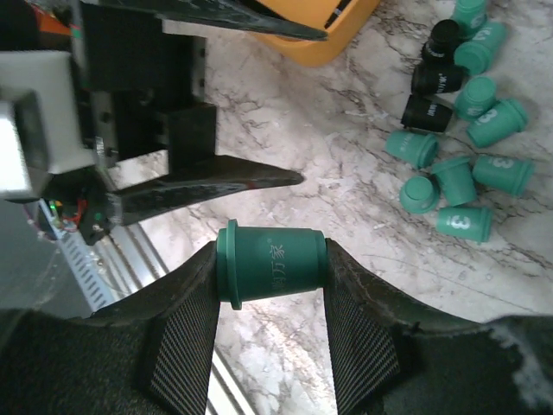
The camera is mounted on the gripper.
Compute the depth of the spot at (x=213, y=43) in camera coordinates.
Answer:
approximately 0.469 meters
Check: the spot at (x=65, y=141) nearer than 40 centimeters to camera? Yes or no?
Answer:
yes
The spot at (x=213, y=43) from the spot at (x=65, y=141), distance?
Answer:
approximately 0.353 meters
